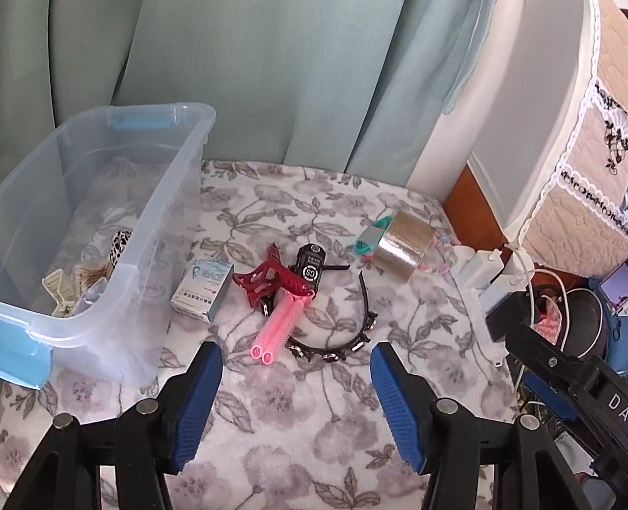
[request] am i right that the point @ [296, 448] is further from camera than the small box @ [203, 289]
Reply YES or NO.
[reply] NO
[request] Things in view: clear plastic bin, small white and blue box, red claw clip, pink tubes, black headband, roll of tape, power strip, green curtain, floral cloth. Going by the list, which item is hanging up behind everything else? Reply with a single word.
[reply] Curtain
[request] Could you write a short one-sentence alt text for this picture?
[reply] A robot gripper with blue pads reaches over a floral cloth scattered with hair accessories beside a clear plastic bin.
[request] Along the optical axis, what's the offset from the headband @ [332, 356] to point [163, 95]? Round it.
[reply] around 0.06 m
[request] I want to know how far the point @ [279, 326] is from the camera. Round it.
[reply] around 0.29 m
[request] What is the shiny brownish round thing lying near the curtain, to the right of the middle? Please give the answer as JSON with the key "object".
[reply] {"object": "roll of packing tape"}
